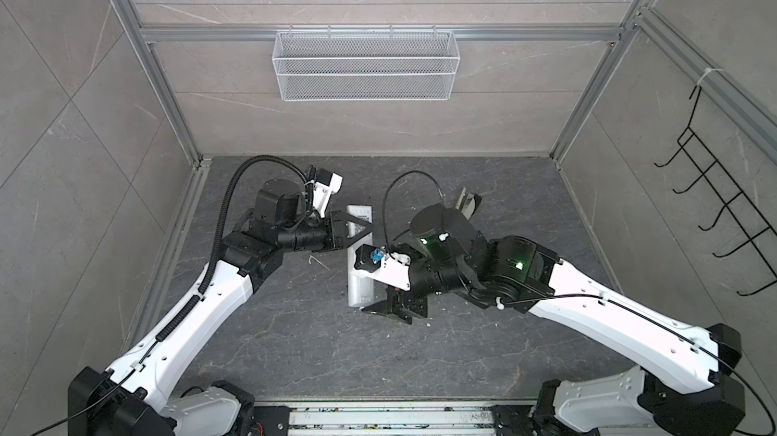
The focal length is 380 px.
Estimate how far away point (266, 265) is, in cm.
54.3
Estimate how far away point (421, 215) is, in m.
0.51
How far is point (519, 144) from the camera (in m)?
1.25
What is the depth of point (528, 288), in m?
0.43
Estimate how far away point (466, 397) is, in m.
0.79
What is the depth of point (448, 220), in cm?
46.4
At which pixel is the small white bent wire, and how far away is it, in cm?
(310, 256), 99.9 cm
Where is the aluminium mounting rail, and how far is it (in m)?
(309, 427), 0.763 m
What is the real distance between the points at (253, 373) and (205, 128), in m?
0.74
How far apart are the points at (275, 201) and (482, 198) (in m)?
0.73
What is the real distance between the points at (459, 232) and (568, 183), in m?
0.94
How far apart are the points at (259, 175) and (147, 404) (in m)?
0.83
